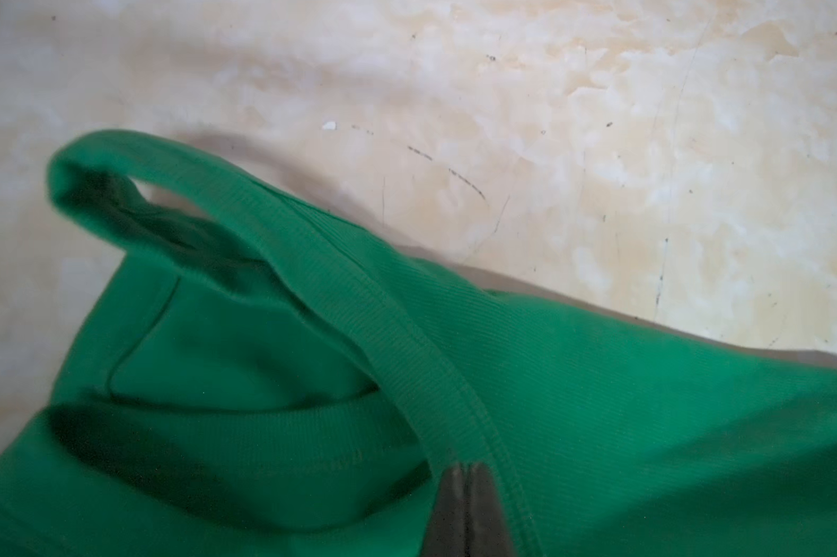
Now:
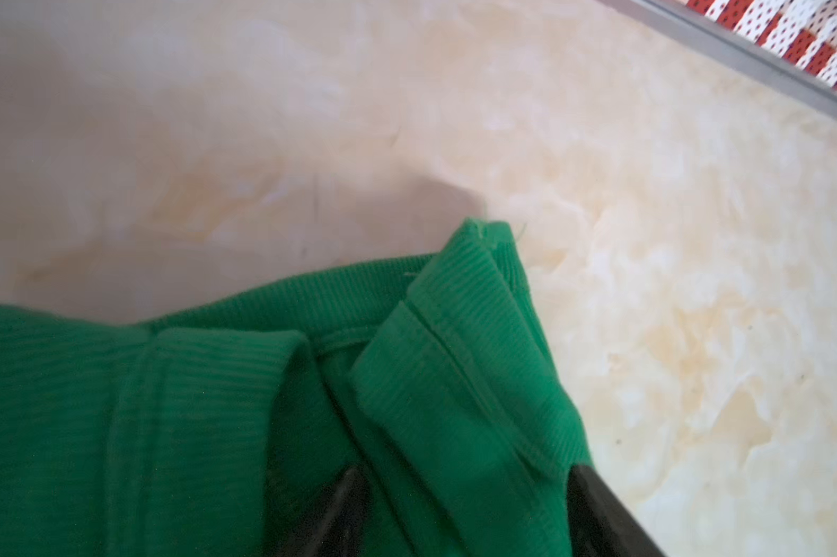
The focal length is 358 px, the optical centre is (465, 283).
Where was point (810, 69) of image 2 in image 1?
out of view
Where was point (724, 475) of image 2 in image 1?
[757, 67]
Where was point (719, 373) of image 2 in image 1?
[758, 18]
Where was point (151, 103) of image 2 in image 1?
out of view
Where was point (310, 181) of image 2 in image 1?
out of view
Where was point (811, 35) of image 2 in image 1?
out of view
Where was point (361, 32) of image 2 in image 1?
out of view
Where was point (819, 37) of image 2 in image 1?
out of view
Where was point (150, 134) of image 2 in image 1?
out of view
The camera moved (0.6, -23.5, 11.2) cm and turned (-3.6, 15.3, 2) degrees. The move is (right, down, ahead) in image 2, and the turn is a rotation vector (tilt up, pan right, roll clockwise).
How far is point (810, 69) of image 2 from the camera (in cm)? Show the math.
In image 1: out of view, so can't triangulate
Depth by eye ≈ 30.8 cm
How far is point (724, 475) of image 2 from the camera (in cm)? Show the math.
In image 1: (757, 67)
Lens distortion: small, but non-square pixels can throw off triangulation
Depth by eye ≈ 15.8 cm
